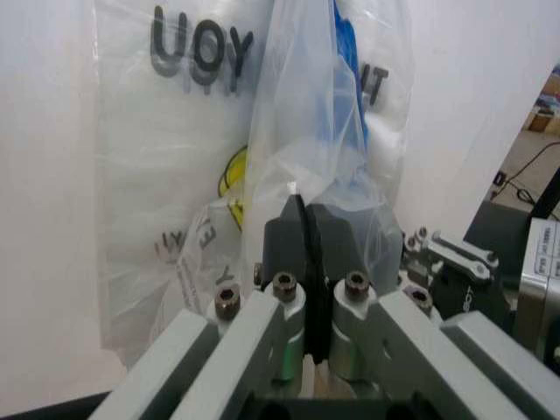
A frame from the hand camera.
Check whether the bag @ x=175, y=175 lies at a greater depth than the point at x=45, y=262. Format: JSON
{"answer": false}
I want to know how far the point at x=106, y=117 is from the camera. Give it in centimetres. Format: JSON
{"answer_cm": 22.4}
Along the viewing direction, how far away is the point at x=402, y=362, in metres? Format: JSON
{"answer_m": 0.069}
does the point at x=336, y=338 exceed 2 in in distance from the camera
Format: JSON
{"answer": true}
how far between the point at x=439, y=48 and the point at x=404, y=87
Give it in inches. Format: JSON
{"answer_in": 4.3}
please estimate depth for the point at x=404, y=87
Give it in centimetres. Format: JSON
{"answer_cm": 32.2}
